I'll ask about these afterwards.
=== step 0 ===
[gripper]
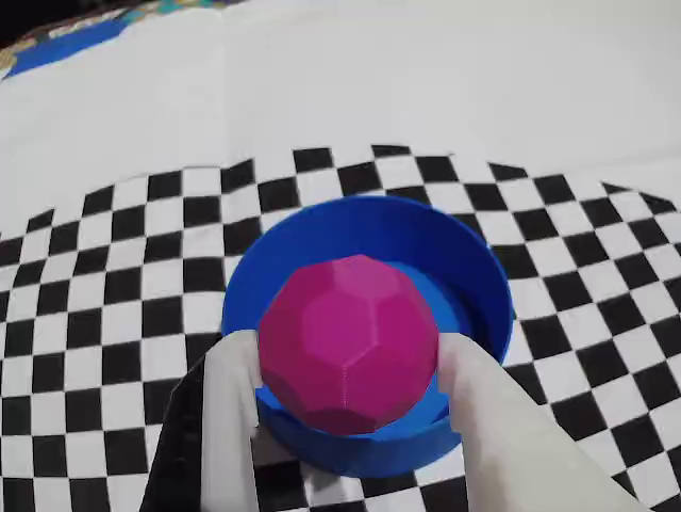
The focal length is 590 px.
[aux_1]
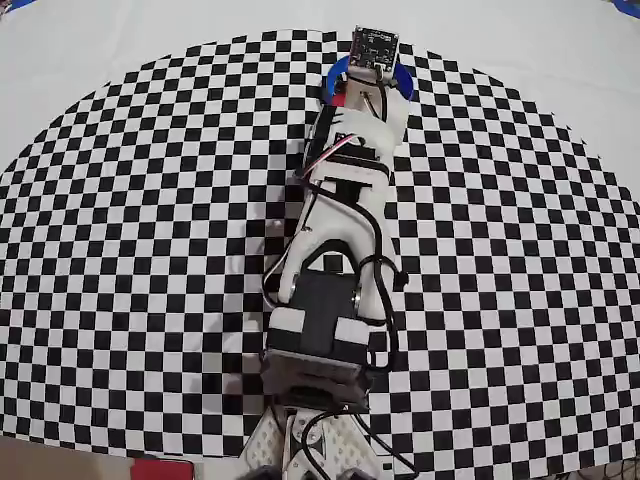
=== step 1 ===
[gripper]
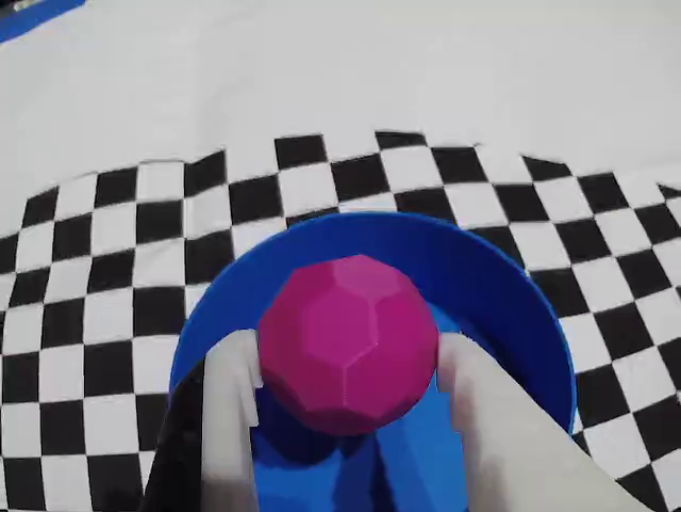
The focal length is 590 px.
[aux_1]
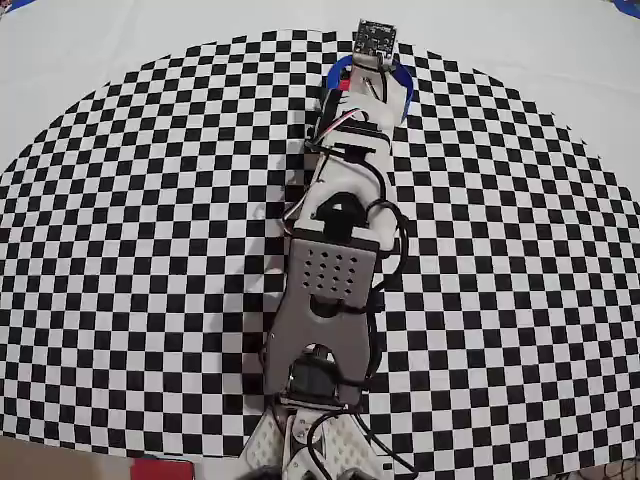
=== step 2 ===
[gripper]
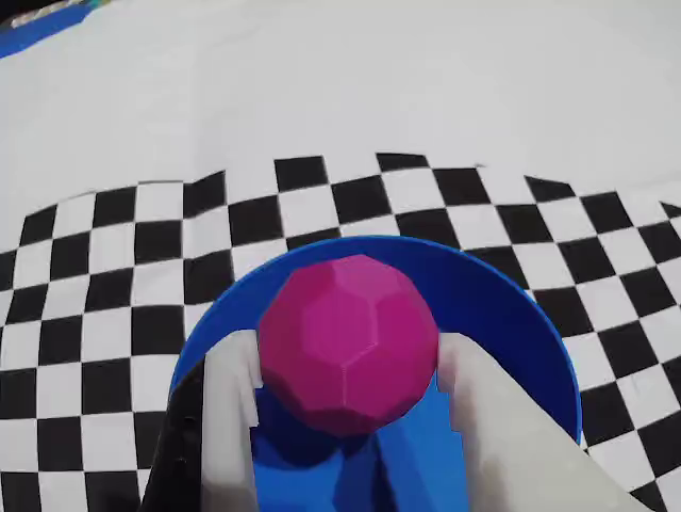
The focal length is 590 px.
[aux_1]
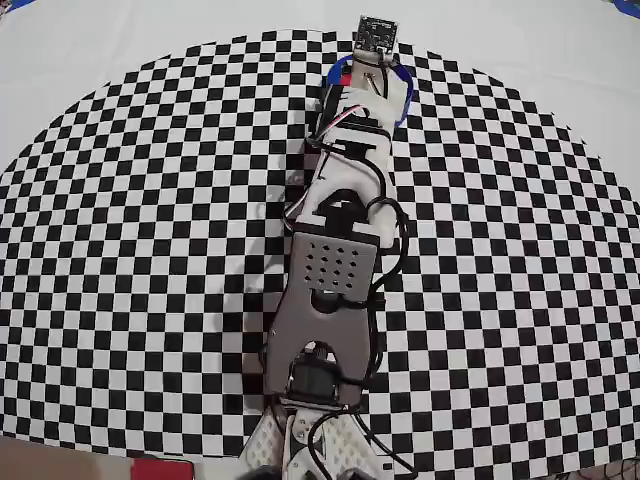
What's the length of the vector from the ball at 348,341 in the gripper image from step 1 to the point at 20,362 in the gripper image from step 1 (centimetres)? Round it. 15cm
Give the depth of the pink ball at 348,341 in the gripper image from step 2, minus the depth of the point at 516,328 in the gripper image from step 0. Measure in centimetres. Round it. -13cm
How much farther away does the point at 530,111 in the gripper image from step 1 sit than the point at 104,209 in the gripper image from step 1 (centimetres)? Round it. 4cm
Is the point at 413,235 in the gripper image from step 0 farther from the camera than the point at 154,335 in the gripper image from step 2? Yes
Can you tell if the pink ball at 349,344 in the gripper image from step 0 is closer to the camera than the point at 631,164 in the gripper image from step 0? Yes
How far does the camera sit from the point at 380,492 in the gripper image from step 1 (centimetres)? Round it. 16cm
